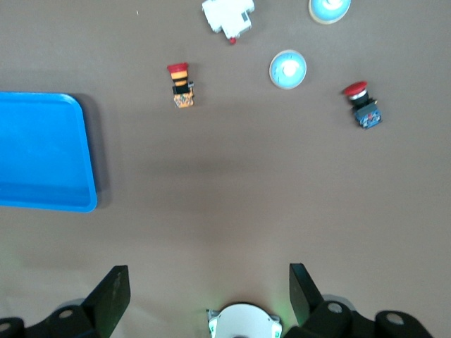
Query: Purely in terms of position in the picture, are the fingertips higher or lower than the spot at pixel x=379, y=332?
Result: Higher.
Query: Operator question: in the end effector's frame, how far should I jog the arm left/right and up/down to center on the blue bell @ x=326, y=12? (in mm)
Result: Right 171 mm, up 277 mm.
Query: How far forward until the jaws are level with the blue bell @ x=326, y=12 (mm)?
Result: 295 mm.
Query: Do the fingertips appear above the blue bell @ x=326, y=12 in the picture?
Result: No.
